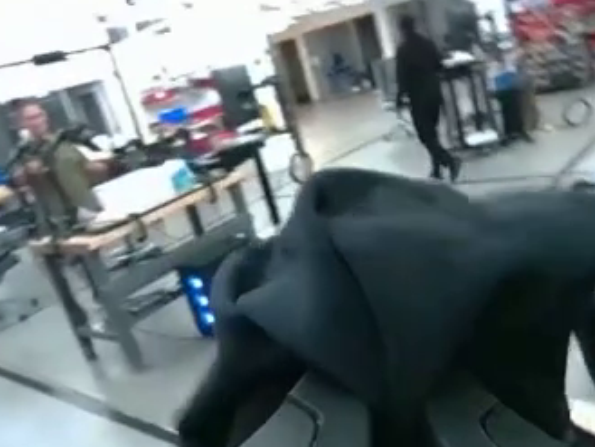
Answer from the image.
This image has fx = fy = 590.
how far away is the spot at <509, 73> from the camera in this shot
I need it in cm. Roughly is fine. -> About 501 centimetres.
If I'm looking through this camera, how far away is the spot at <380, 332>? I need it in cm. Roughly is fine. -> About 9 centimetres.
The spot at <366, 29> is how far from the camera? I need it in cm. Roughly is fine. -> About 550 centimetres.
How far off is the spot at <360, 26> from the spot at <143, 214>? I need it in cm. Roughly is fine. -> About 304 centimetres.
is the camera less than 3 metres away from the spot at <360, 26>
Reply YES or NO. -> NO.
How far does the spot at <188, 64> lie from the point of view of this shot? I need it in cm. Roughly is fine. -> About 521 centimetres.
